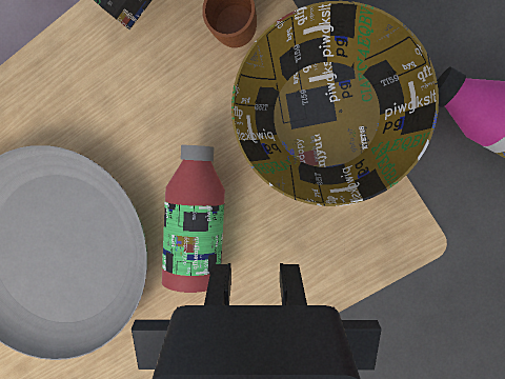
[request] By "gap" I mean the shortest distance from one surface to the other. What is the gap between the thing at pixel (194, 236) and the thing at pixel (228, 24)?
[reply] Roughly 0.095 m.
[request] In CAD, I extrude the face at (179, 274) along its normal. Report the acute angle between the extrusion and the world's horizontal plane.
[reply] Roughly 83°.
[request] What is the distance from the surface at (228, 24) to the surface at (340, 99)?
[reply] Roughly 0.128 m.
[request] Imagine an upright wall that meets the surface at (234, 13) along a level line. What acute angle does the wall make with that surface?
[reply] Roughly 90°.
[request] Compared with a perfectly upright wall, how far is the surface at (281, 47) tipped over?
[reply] Roughly 31°.
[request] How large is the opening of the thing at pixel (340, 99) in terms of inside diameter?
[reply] Roughly 0.154 m.
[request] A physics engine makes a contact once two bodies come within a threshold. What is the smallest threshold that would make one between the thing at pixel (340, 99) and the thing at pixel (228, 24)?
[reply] Roughly 0.026 m.
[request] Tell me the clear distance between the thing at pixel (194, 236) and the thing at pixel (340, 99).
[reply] Roughly 0.033 m.
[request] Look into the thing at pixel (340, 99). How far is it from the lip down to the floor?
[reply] Roughly 0.050 m.
